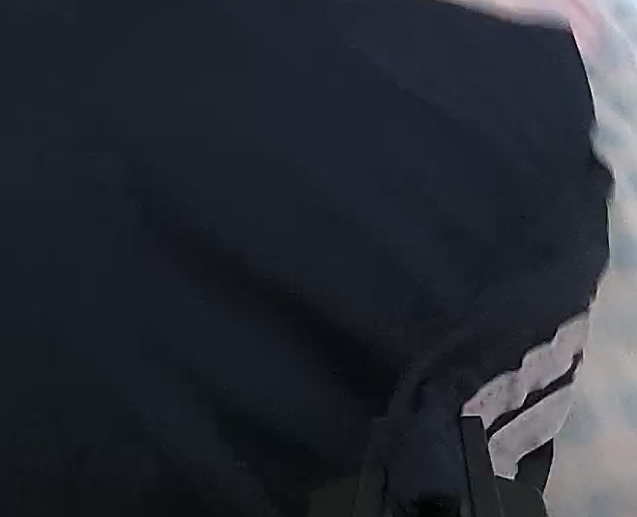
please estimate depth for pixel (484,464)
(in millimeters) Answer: Close to 96 millimeters.
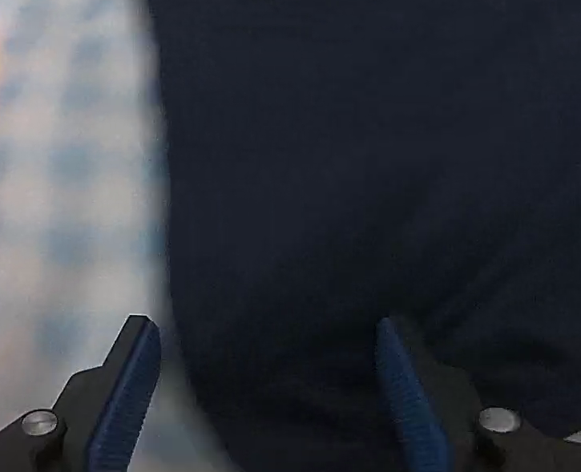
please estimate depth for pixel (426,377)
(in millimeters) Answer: Close to 85 millimeters.
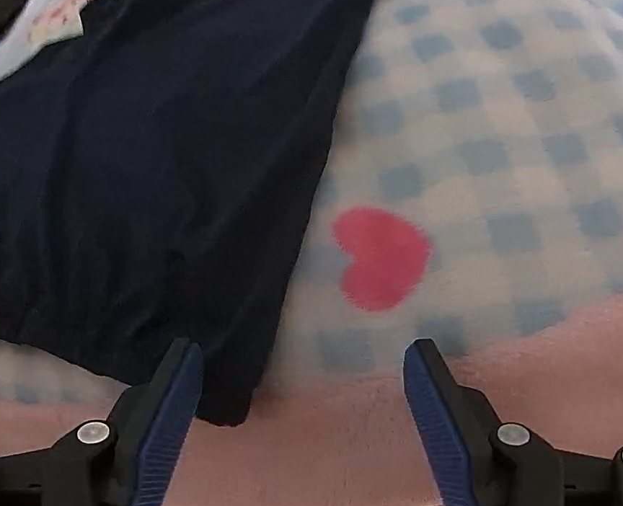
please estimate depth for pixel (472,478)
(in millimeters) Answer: Close to 67 millimeters.
